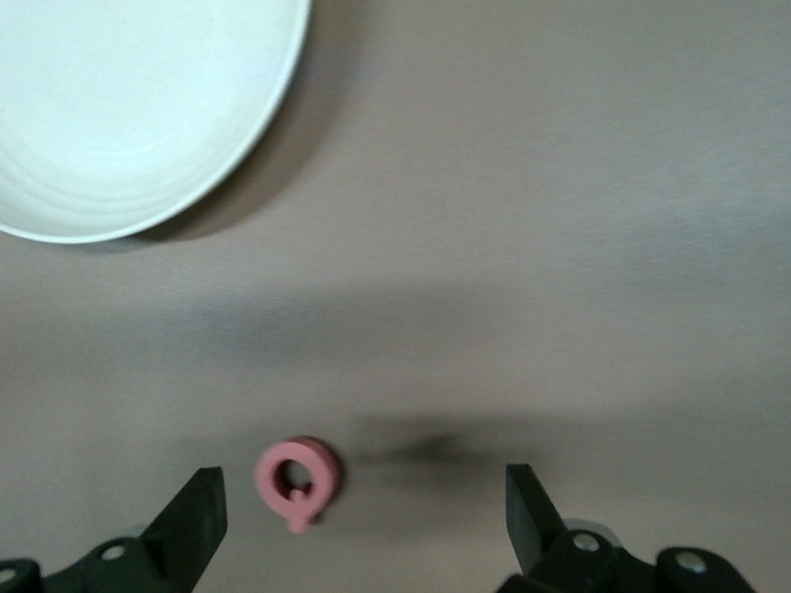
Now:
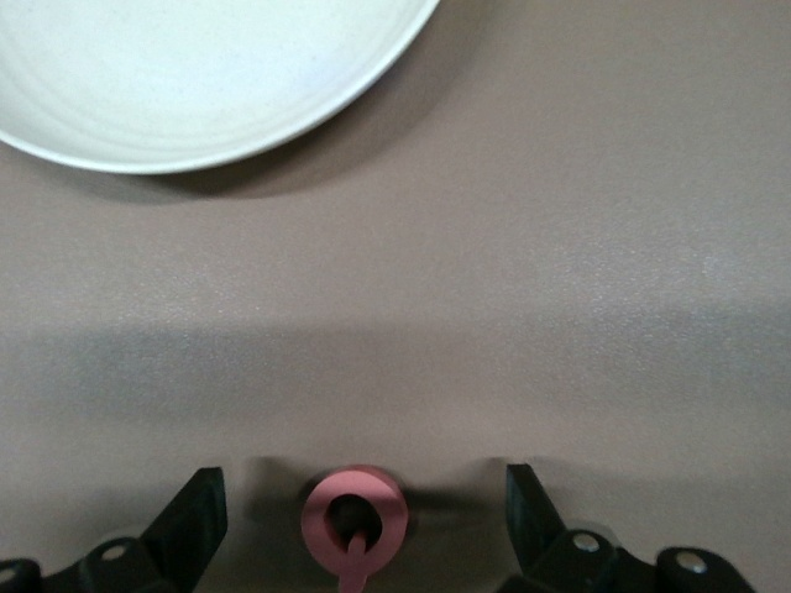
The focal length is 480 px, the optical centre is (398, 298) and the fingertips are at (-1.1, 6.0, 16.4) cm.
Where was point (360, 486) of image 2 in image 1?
[296, 454]
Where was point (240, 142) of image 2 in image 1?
[171, 200]
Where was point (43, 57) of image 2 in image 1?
[20, 147]
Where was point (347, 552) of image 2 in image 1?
[291, 500]
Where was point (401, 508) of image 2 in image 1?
[329, 467]
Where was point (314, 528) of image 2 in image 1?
[264, 482]
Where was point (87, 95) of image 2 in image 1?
[56, 174]
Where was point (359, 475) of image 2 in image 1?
[295, 445]
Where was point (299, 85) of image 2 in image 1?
[210, 143]
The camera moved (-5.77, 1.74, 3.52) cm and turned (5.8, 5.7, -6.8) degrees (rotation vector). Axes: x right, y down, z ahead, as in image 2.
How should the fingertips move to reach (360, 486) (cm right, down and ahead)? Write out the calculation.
Same point in image 1: (296, 454)
Lens distortion: small
With the camera's turn undone = (296, 454) rotated by (-5.8, -5.7, 6.8) degrees = (218, 498)
Disparity in x = 218 - 360 = -142 px
Pixels from centre = 218 - 398 = -180 px
Depth = (focal length × move right - pixels from centre × move ahead) / disparity = (480 × (-5.77) - (-180) × 3.52) / (-142) = (-2769.6 - (-633.6)) / (-142) = -2136 / (-142) = 15.0 cm
Right of the camera = (x - centre x) × depth / focal length = (360 - 398) × 15.0 / 480 = -1.2 cm
Down from the camera = (y - centre y) × depth / focal length = (486 - 298) × 15.0 / 480 = 5.9 cm
From the fingertips = (right, down, depth) - fingertips = (-1.2, 5.9, 15.0) - (-1.1, 6.0, 16.4) = (-0.1, -0.1, -1.4) cm
Between the fingers? yes
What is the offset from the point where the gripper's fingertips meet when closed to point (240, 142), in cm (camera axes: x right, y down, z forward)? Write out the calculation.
Same point in image 1: (171, 200)
Lens distortion: small
With the camera's turn undone = (171, 200) rotated by (-5.8, -5.7, 6.8) degrees = (126, 216)
Disparity in x = 126 - 240 = -114 px
Pixels from centre = 126 - 398 = -272 px
Depth = (focal length × move right - pixels from centre × move ahead) / disparity = (480 × (-5.77) - (-272) × 3.52) / (-114) = (-2769.6 - (-957.44)) / (-114) = -1812.16 / (-114) = 15.9 cm
Right of the camera = (x - centre x) × depth / focal length = (240 - 398) × 15.9 / 480 = -5.2 cm
Down from the camera = (y - centre y) × depth / focal length = (142 - 298) × 15.9 / 480 = -5.2 cm
From the fingertips = (right, down, depth) - fingertips = (-5.2, -5.2, 15.9) - (-1.1, 6.0, 16.4) = (-4.1, -11.2, -0.5) cm
Between the fingers? no
